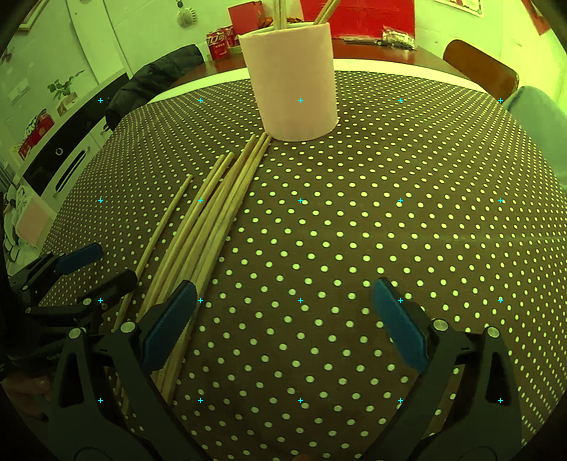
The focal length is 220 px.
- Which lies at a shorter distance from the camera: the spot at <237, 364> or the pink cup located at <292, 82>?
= spot at <237, 364>
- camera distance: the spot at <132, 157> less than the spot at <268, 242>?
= No
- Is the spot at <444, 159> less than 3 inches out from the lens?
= No
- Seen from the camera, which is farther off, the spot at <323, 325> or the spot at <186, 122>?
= spot at <186, 122>
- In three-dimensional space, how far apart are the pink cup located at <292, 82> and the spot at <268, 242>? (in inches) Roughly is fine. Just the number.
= 5
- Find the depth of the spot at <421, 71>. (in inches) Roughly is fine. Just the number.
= 12
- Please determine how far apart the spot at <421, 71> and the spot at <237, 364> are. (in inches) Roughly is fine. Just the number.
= 20
